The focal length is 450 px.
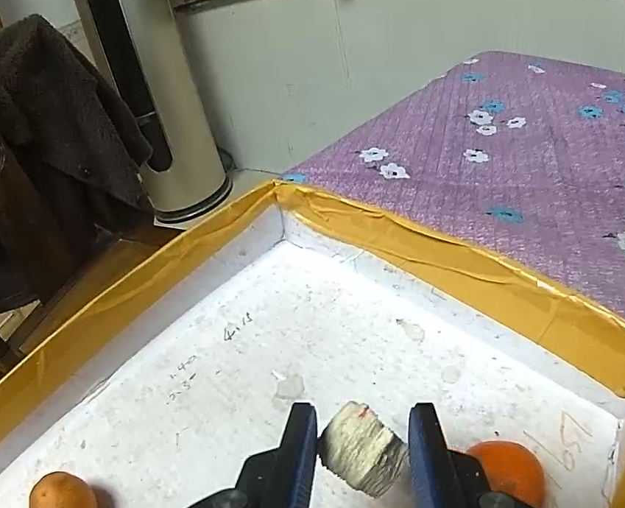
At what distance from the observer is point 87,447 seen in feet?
0.583

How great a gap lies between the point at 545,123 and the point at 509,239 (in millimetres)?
167

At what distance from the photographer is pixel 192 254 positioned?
8.81 inches

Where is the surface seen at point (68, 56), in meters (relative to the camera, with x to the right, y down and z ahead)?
(-0.466, -0.382, 0.710)

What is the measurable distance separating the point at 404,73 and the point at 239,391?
1290mm

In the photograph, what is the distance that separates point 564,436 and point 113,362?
20.7cm

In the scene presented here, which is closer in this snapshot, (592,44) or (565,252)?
(565,252)

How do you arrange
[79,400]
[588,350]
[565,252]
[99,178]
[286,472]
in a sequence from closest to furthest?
[286,472]
[588,350]
[79,400]
[565,252]
[99,178]

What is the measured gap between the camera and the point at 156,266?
0.211 metres

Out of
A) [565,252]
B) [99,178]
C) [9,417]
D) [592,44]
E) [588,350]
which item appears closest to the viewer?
[588,350]

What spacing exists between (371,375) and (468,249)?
0.066 m

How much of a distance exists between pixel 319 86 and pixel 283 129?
0.955ft

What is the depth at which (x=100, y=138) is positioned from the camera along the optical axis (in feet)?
2.599

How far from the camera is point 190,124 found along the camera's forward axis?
1.703 meters

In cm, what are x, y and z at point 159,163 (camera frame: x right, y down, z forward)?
(-58.9, -35.6, 165.4)

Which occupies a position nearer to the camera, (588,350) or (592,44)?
(588,350)

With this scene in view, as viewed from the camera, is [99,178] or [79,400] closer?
[79,400]

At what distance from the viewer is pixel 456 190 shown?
290 mm

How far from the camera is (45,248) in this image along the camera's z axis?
74.8 centimetres

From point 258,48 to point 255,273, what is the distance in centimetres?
153.6

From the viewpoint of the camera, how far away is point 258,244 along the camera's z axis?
25.0 centimetres

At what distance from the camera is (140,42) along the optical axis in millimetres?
1412

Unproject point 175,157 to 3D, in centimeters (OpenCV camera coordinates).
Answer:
(-54.4, -38.6, 171.8)
